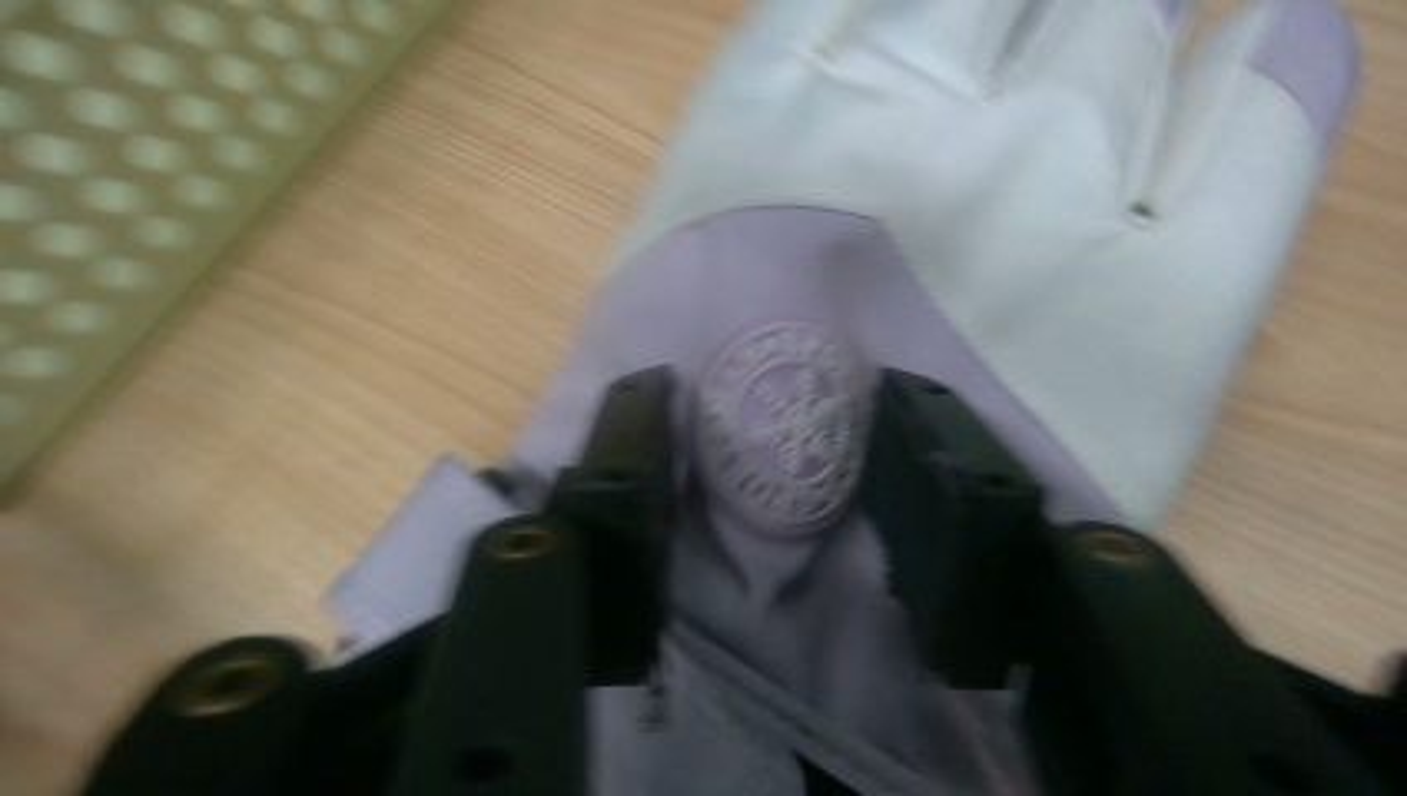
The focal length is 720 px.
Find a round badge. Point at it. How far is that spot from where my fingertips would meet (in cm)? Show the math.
Where the fingertips would meet: at (759, 439), depth ≈ 11.2 cm
Round badge: at (784, 386), depth ≈ 10.3 cm
Ahead = object depth - fingertip depth = 10.3 - 11.2 = -0.9 cm
Right of the fingertips ≈ 0.3 cm
Down from the fingertips ≈ -0.8 cm
Straight-line distance = √(ahead² + right² + down²) = √((-0.9)² + 0.3² + (-0.8)²) = 1.2 cm
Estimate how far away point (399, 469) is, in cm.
18.3
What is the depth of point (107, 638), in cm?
17.4
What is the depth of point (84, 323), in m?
0.187
